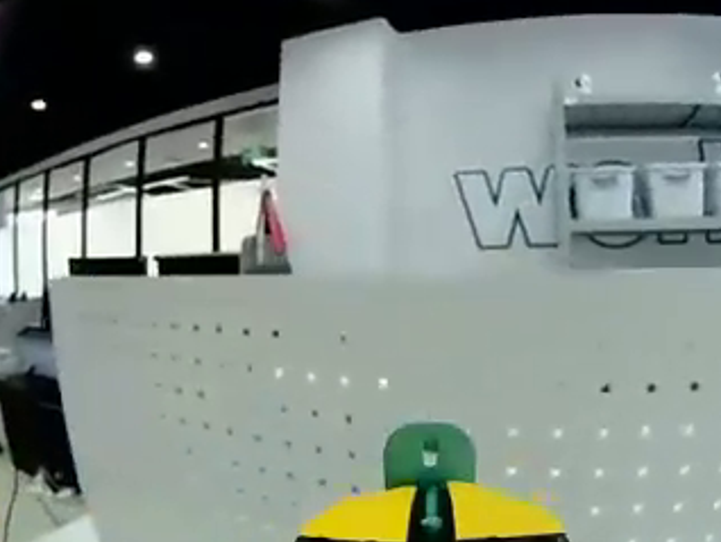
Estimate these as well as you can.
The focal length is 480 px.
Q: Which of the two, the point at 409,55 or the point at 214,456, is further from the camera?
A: point at 409,55
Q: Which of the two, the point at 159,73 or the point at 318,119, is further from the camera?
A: point at 159,73
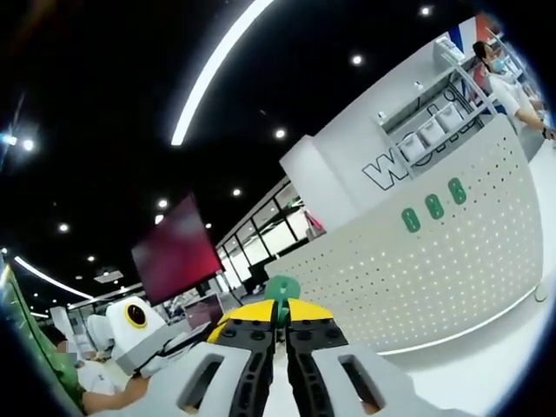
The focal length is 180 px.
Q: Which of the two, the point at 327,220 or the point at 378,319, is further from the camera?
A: point at 327,220
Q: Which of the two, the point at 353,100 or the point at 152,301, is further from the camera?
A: point at 353,100
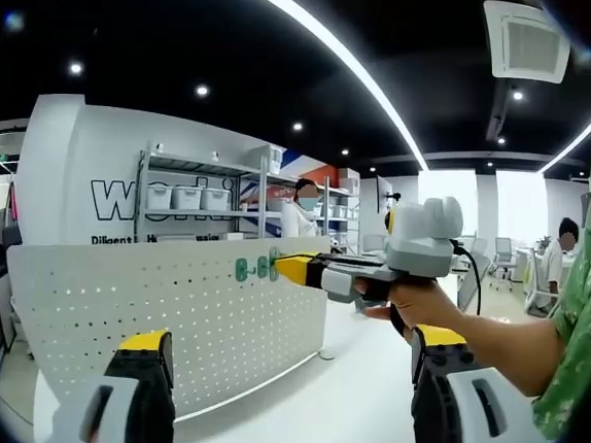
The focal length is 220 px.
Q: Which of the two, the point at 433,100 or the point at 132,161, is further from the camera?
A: point at 433,100
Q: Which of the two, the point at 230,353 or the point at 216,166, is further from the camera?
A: point at 216,166
